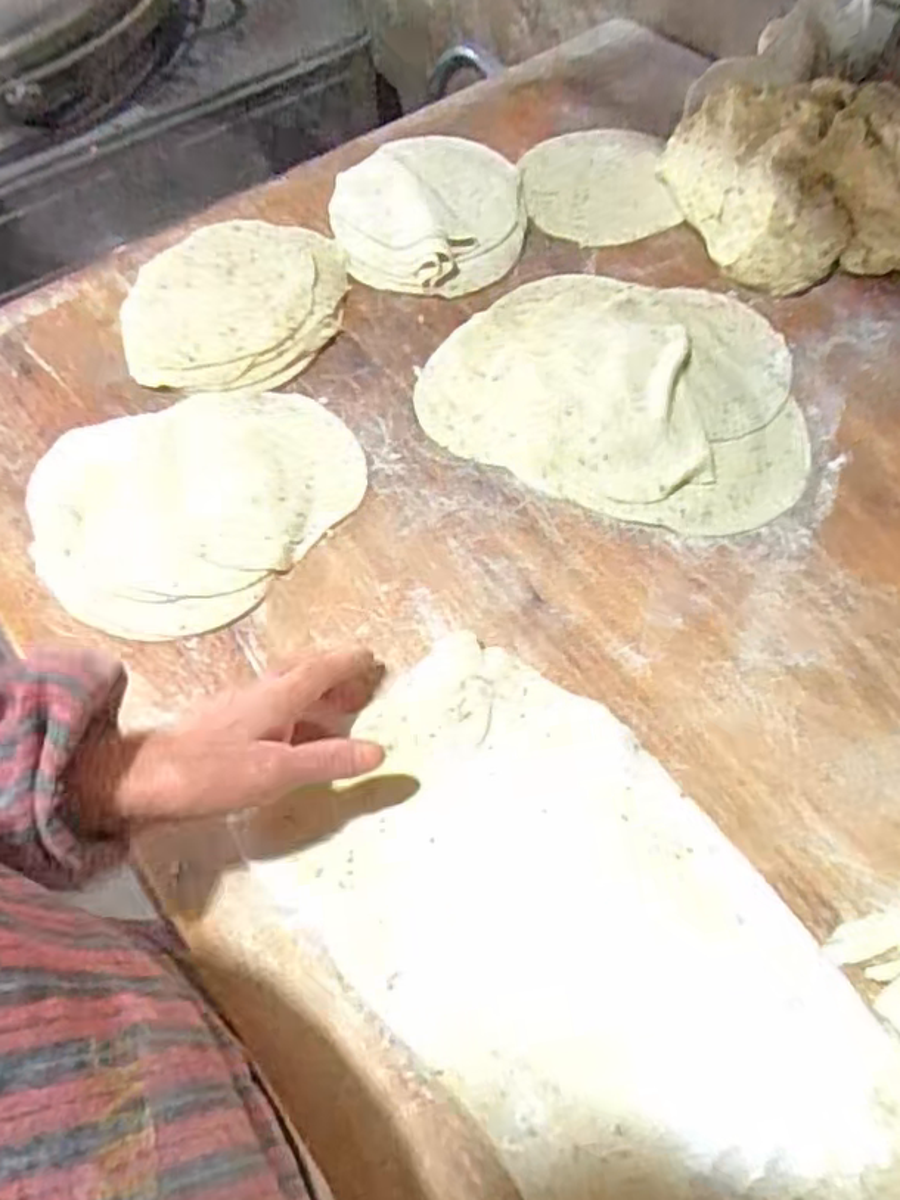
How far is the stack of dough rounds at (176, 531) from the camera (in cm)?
55.1
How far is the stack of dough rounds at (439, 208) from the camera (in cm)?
67.7
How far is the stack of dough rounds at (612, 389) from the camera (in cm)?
58.2
